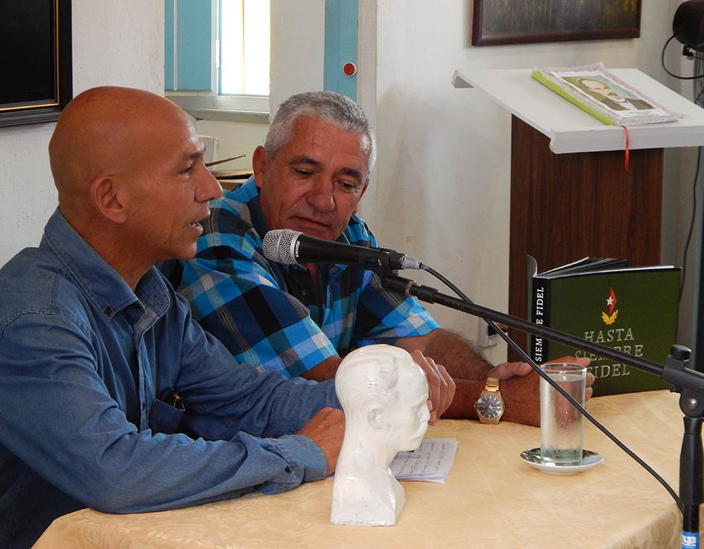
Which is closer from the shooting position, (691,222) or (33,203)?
(33,203)

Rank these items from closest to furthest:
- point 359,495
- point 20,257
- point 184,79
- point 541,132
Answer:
point 359,495, point 20,257, point 541,132, point 184,79

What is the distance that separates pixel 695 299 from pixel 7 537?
305cm

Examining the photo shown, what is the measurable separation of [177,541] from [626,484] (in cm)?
64

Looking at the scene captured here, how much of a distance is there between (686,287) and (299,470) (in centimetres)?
359

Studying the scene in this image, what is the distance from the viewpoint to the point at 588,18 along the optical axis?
154 inches

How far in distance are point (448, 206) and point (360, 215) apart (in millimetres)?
435

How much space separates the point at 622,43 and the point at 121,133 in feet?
10.3

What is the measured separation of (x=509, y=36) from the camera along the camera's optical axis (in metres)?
3.58

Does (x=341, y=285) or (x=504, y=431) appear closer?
(x=504, y=431)

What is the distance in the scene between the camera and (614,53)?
414 cm

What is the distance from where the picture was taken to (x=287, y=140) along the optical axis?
7.36 ft

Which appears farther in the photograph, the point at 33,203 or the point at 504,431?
the point at 33,203

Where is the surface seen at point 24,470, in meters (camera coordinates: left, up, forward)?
(0.50, -0.30, 1.53)

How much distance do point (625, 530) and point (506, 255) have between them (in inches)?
102

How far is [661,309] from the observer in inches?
78.1

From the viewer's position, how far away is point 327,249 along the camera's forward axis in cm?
144

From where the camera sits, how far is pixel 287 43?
3320 mm

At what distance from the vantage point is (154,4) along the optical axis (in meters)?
2.39

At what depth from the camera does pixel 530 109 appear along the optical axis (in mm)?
2904

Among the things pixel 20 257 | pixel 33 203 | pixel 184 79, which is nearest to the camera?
pixel 20 257

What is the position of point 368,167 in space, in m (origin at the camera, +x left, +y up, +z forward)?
(-0.04, 0.25, 2.29)

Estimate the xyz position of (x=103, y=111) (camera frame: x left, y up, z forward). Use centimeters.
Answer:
(38, 25, 152)
